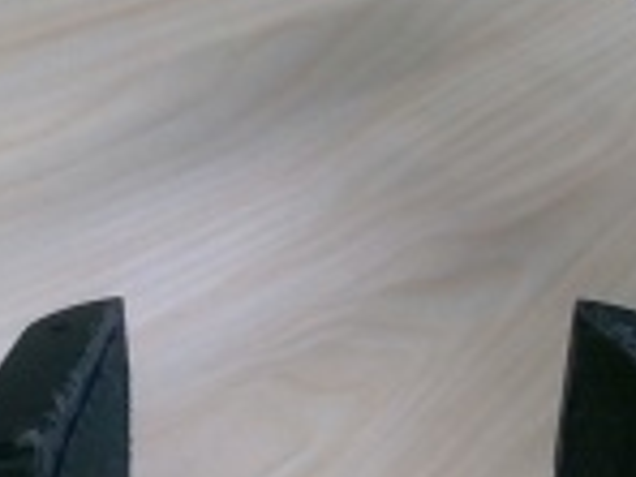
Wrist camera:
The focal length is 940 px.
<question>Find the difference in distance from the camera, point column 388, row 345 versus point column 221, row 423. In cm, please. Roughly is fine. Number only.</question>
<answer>4</answer>
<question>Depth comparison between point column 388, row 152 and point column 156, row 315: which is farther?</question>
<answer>point column 388, row 152</answer>
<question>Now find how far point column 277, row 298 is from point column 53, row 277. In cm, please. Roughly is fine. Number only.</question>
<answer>7</answer>
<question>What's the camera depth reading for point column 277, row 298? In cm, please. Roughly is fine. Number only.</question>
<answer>31</answer>
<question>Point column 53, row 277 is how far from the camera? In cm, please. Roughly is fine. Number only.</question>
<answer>28</answer>
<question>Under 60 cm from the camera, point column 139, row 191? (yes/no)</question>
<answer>yes</answer>
